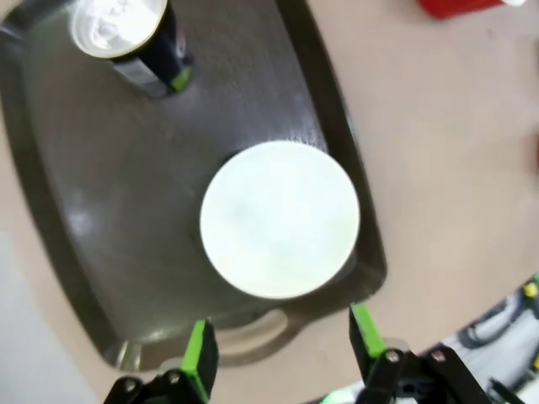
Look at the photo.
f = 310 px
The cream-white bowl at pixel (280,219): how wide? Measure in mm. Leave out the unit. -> 113
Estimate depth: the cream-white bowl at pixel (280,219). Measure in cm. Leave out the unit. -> 20.8
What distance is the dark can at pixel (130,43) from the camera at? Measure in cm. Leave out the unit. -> 11.8
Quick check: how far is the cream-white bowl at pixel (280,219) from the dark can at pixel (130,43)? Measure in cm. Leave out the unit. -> 14.3
